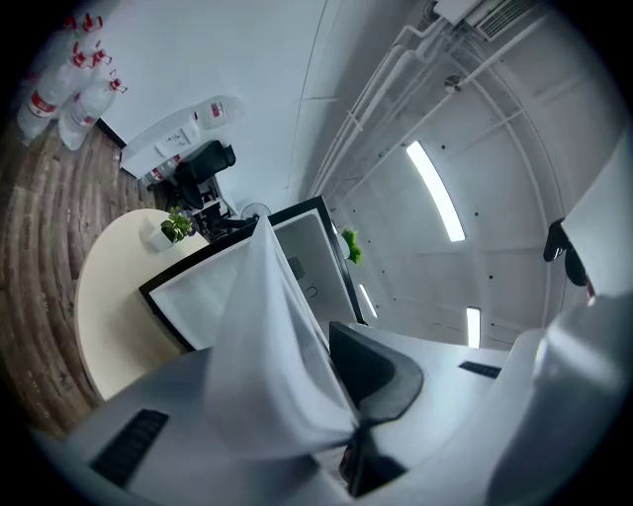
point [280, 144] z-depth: 2.14 m
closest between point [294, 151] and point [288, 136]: Point [288, 136]
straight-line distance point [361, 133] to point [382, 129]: 0.74 m
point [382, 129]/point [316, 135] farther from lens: Point [316, 135]
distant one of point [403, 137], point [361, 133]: Point [361, 133]
